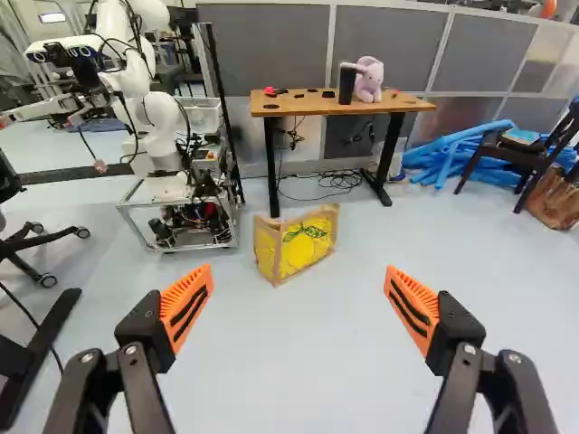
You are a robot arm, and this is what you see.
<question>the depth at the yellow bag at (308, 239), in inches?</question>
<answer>46.2 in</answer>
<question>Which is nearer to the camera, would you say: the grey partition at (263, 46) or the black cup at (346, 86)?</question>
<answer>the black cup</answer>
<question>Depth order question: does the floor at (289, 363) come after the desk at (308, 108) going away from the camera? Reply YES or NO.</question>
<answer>NO</answer>
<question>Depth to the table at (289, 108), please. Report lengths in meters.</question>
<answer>1.166 m</answer>
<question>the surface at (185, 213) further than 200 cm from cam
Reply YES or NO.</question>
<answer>NO</answer>
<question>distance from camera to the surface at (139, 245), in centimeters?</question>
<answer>135.8 cm</answer>
